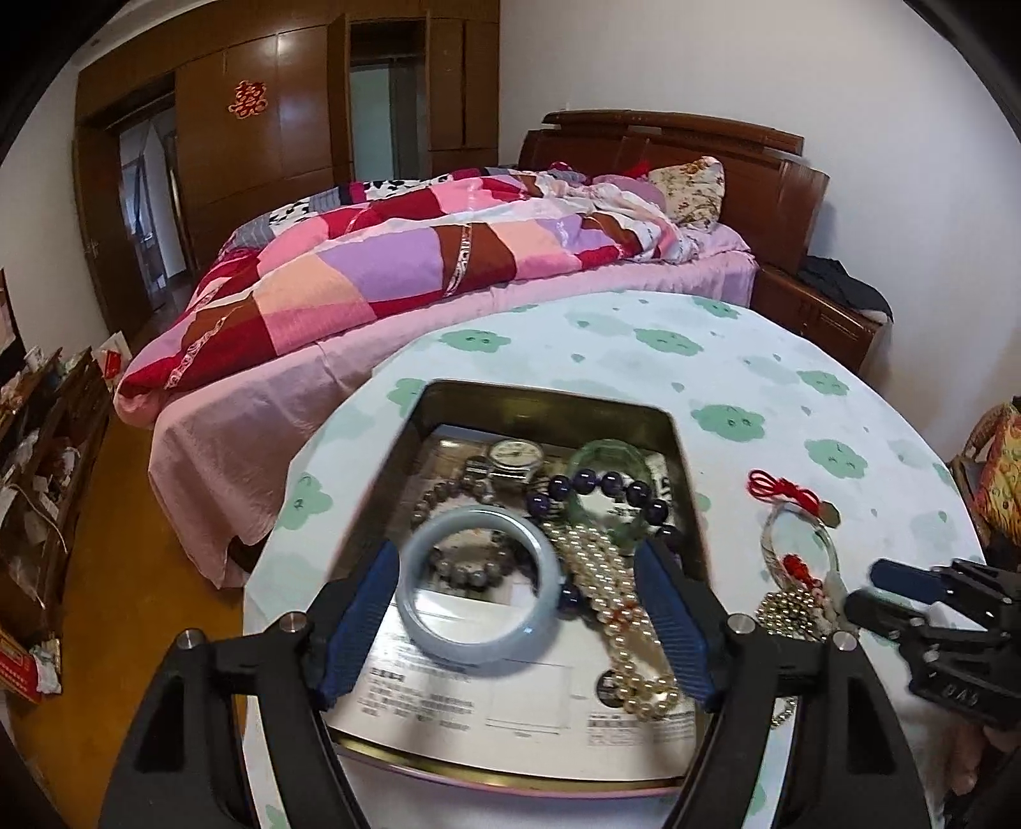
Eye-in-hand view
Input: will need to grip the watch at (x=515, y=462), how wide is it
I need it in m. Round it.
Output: 0.03 m, roughly.
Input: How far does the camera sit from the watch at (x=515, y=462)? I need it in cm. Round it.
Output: Roughly 22 cm from the viewpoint.
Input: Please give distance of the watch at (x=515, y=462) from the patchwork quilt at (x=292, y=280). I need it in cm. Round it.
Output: Approximately 70 cm.
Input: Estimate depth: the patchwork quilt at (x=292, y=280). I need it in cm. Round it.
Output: It's about 65 cm away.
